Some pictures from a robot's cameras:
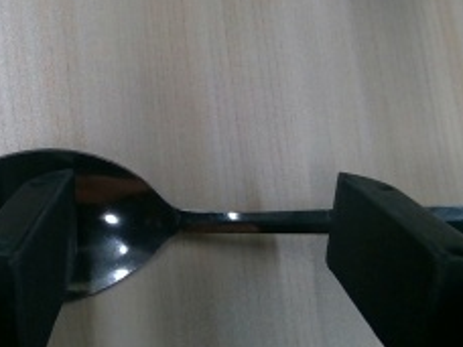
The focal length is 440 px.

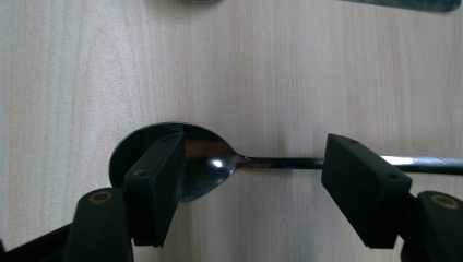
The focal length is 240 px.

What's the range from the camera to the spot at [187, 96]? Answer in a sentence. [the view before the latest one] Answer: The distance from the camera to the spot at [187, 96] comes out to 118 mm.
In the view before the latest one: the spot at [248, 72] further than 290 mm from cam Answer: Nope.
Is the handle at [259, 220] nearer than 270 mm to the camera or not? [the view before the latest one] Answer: Yep.
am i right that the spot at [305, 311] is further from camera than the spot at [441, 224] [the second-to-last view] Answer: Yep.
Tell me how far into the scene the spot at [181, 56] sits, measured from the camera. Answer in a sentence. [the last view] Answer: Measured from the camera, the spot at [181, 56] is 109 mm away.
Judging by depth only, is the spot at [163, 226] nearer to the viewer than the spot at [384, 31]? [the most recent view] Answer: Yep.
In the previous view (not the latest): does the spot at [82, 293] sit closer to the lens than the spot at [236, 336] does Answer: Yep.
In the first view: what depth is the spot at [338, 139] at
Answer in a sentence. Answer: The spot at [338, 139] lies at roughly 133 mm from the camera.
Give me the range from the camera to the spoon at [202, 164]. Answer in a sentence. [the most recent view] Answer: The spoon at [202, 164] sits 99 mm from the camera.
